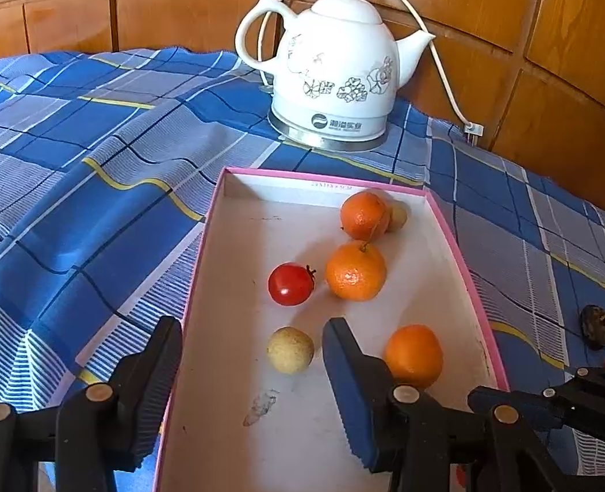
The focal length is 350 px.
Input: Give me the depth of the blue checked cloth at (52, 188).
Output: 24.6 centimetres
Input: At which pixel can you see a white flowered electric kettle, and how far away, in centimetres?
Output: (334, 73), 33.4 centimetres
